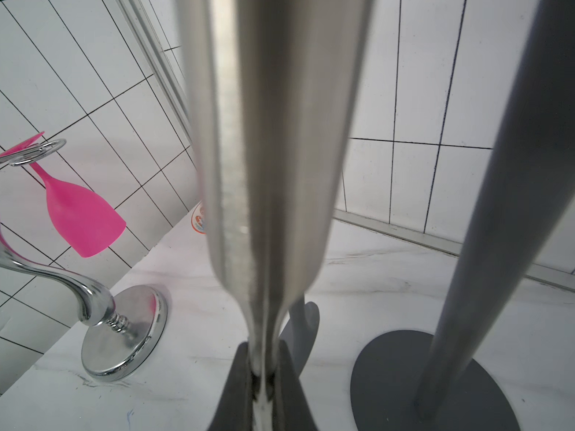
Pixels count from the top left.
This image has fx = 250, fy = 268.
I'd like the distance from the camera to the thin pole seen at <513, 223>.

82 millimetres

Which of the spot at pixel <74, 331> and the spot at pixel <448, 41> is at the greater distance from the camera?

The spot at pixel <74, 331>

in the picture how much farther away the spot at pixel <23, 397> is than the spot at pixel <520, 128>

293 millimetres

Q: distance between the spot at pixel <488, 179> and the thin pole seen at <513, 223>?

15 millimetres

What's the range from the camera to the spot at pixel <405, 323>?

321 millimetres

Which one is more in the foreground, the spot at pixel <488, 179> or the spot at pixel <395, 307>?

The spot at pixel <488, 179>

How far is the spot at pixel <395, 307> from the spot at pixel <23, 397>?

604 millimetres

